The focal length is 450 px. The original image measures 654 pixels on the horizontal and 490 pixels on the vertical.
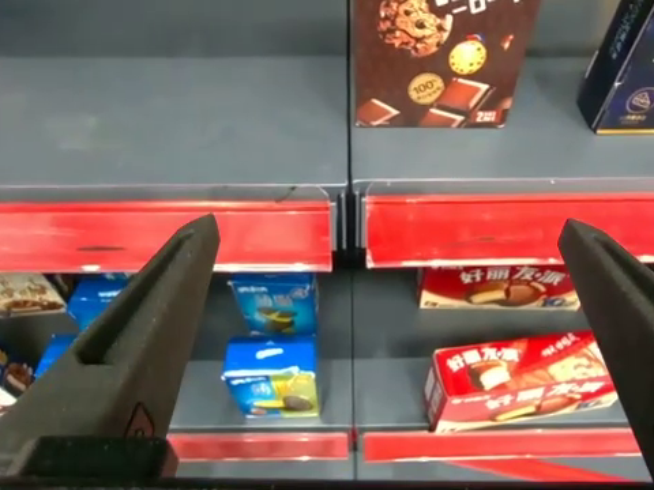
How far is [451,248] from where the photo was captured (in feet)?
0.834

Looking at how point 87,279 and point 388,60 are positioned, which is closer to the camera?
point 388,60

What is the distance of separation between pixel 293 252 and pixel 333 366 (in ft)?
1.342

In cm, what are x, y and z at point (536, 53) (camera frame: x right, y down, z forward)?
(15.7, -14.4, 32.1)

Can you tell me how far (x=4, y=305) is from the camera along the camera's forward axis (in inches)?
26.11

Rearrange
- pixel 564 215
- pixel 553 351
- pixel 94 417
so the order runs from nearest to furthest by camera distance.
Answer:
pixel 94 417 < pixel 564 215 < pixel 553 351

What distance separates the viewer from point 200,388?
616 mm

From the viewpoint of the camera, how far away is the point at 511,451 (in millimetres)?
569

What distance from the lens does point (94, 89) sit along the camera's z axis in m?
0.317

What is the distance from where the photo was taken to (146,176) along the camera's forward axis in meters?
0.258

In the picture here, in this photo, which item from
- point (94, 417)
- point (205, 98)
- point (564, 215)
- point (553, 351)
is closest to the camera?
point (94, 417)

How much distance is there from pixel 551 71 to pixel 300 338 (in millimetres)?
368

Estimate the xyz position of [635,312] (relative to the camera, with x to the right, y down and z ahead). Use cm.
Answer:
(6.3, 1.4, 8.6)

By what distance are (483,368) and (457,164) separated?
13.01 inches

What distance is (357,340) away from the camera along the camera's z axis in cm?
65.2

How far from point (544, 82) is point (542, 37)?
0.063m

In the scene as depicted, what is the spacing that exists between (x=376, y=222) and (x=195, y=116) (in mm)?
139

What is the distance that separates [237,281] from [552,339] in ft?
1.272

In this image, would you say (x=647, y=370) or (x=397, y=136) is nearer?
(x=647, y=370)

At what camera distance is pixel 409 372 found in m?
0.618

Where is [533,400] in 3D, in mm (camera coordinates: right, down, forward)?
(247, 187, 513)

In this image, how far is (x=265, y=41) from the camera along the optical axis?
0.348 metres
